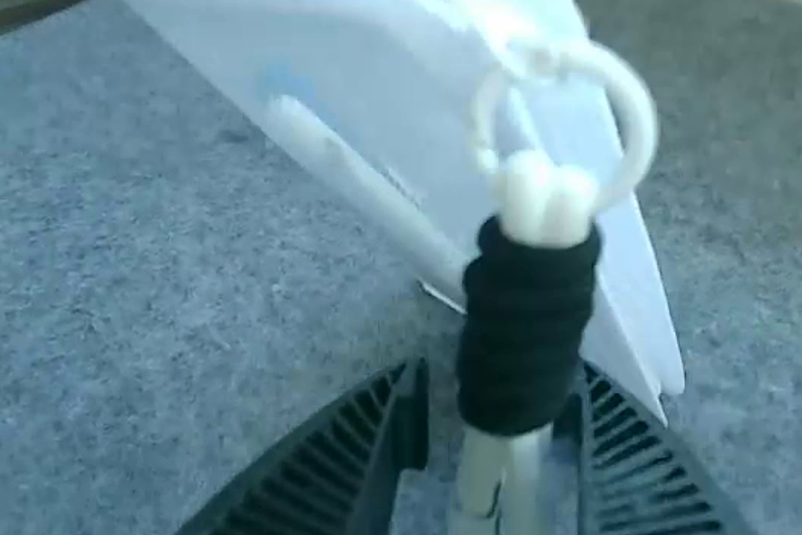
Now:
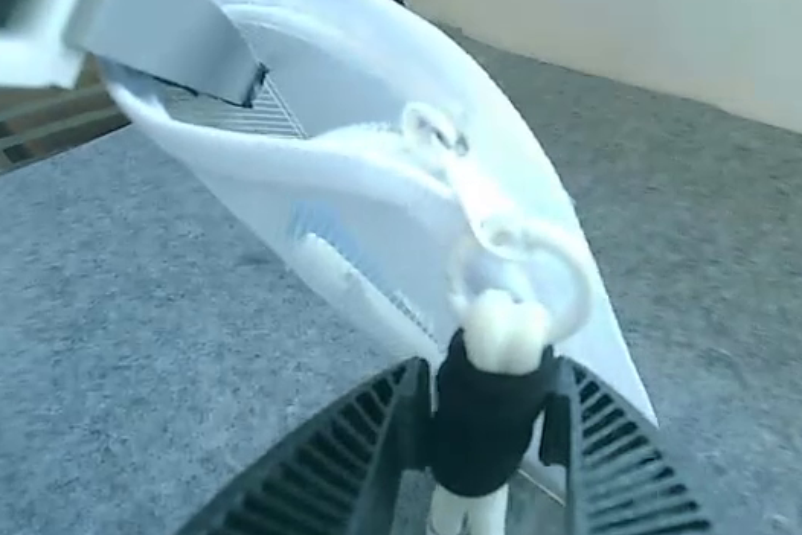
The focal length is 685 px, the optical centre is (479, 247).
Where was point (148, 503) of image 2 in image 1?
[135, 379]
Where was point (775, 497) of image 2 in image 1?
[770, 369]
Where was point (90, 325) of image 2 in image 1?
[65, 205]
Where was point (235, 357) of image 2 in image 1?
[217, 236]
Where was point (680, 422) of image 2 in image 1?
[678, 298]
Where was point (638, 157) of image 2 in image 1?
[639, 30]
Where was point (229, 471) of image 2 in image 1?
[217, 348]
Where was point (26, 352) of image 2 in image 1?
[0, 232]
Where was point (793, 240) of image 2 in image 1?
[800, 115]
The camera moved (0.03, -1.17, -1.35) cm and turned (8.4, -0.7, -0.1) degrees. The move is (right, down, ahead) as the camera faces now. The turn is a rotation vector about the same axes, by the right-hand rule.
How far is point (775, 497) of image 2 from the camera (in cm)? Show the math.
In image 1: (770, 369)
Lens distortion: small
With the camera's turn undone = (770, 369) rotated by (-8.4, 0.7, 0.1) degrees = (791, 478)
Parallax in y = 478 - 497 = -19 px
Pixels from centre = 478 - 247 = 231 px
Depth = (focal length * move down - pixels from centre * move ahead) / parallax = (685 * (-1.17) - 231 * (-1.35)) / (-19) = (-801.45 - (-311.85)) / (-19) = -489.6 / (-19) = 25.8 cm
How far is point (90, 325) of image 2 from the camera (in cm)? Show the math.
In image 1: (65, 205)
Lens distortion: small
With the camera's turn undone = (65, 205) rotated by (-8.4, 0.7, 0.1) degrees = (76, 305)
Parallax in y = 305 - 325 = -20 px
Pixels from centre = 305 - 247 = 58 px
Depth = (focal length * move down - pixels from centre * move ahead) / parallax = (685 * (-1.17) - 58 * (-1.35)) / (-20) = (-801.45 - (-78.3)) / (-20) = -723.15 / (-20) = 36.2 cm
